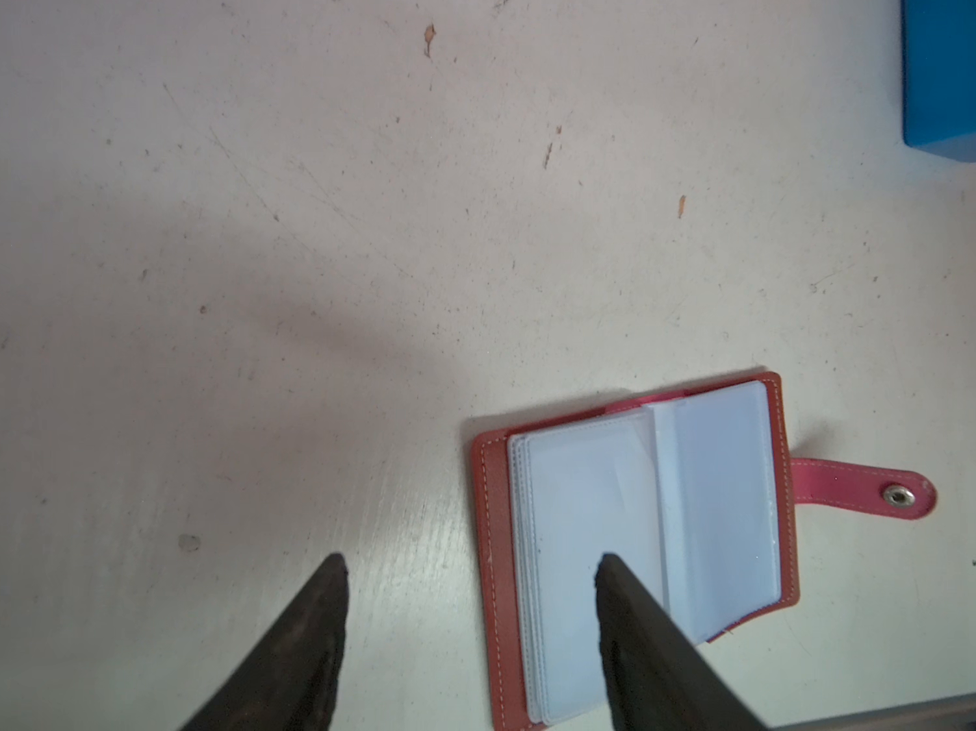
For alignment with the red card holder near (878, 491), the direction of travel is right.
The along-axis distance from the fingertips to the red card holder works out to 7.8 cm.
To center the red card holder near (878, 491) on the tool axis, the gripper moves 17.9 cm to the right and 5.5 cm down.
